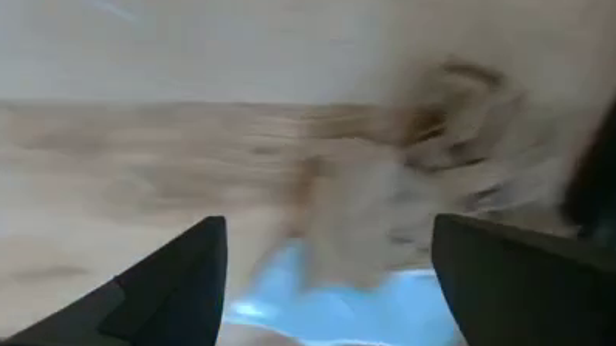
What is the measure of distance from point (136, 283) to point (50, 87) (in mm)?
76

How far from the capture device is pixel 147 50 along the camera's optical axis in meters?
0.125

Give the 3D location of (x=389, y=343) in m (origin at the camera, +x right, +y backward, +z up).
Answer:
(0.036, -0.229, -0.076)

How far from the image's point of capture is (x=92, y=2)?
115 mm

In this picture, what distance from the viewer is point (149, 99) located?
133 mm

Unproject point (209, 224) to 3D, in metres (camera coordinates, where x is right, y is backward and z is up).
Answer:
(-0.020, -0.099, -0.010)

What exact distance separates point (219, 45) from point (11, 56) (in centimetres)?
5.1

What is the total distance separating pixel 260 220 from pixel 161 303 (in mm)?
102

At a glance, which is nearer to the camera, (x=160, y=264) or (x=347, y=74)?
(x=160, y=264)

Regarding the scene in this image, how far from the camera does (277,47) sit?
133mm

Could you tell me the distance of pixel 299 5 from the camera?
0.419 feet

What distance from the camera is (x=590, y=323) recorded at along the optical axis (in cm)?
6.4

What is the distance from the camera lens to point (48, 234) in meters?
0.152

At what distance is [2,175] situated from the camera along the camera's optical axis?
0.137m

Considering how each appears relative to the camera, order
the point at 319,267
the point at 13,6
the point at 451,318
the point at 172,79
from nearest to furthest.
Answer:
the point at 13,6
the point at 172,79
the point at 319,267
the point at 451,318

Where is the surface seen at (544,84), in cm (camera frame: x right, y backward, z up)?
(7.5, -16.2, 2.9)

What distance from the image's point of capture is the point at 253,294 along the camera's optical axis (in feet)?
0.622

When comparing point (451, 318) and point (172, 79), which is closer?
point (172, 79)

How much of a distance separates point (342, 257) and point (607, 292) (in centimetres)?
12.5

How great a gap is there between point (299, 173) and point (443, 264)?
0.067m

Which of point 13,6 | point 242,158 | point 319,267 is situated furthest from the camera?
point 319,267

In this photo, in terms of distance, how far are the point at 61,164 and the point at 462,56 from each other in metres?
0.120

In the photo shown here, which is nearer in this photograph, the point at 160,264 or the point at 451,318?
the point at 160,264
